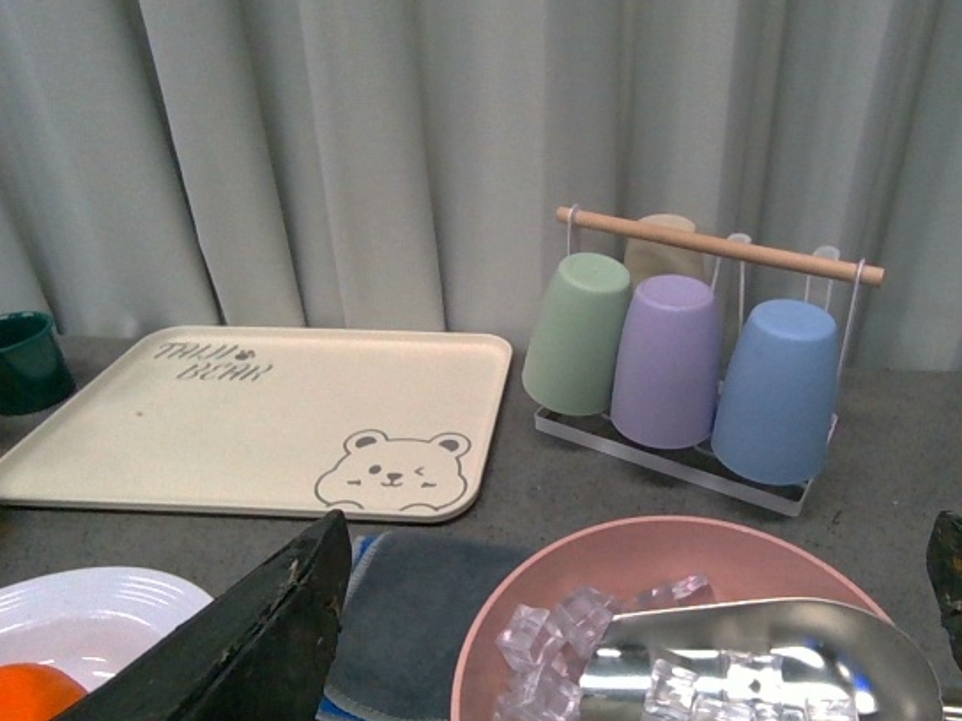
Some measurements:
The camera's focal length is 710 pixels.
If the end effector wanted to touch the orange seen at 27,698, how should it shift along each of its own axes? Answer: left: 0.26 metres, down: 0.23 metres, forward: 0.13 metres
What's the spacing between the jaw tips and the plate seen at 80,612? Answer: 0.45 metres
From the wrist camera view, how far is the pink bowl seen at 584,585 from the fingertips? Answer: 0.28 metres
